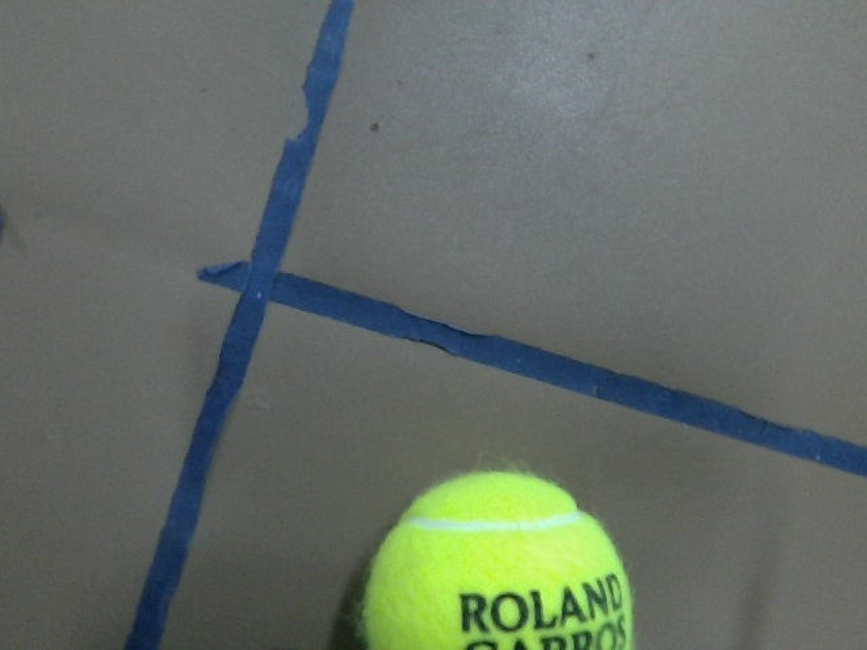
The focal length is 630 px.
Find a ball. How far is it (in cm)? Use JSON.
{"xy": [492, 562], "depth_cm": 14.4}
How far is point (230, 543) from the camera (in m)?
0.197
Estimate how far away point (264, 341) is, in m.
0.198
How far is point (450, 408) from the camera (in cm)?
20.1
